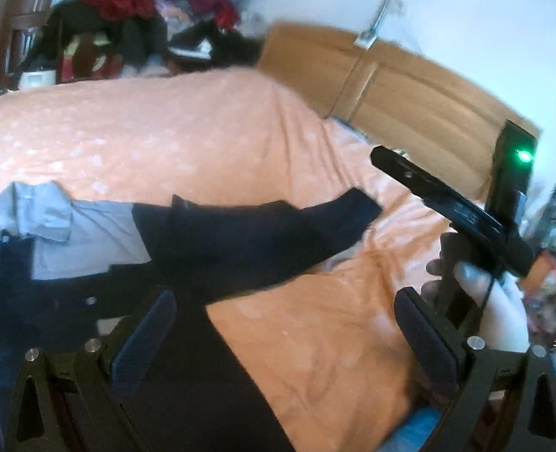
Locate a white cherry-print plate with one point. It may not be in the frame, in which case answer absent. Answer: absent
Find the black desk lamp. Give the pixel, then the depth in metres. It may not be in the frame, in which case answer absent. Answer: absent
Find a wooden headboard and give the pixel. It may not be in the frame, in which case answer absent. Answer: (415,87)
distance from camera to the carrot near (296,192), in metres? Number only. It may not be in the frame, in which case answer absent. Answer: absent
